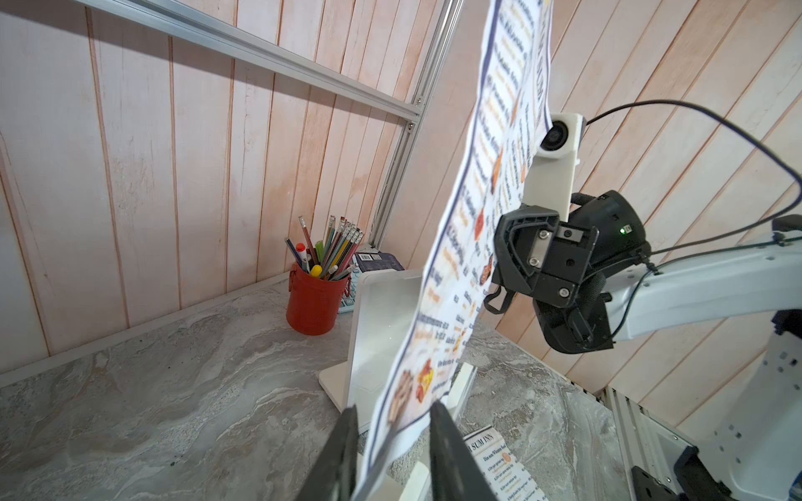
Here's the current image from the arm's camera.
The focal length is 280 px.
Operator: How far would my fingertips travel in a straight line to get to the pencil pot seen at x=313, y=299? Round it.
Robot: 15 in from the fingertips.
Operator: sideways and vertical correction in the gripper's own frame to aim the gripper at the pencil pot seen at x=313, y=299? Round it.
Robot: Move the gripper 5 in left and 7 in down.
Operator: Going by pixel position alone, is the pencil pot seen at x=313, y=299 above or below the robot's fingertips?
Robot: The pencil pot seen at x=313, y=299 appears above the robot's fingertips in the picture.
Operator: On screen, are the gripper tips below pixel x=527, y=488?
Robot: No.
